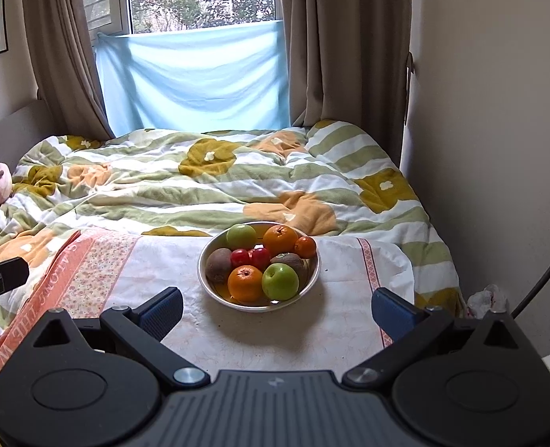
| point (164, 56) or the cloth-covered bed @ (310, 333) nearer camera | The cloth-covered bed @ (310, 333) |
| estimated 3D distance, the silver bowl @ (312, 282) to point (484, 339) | 0.37 metres |
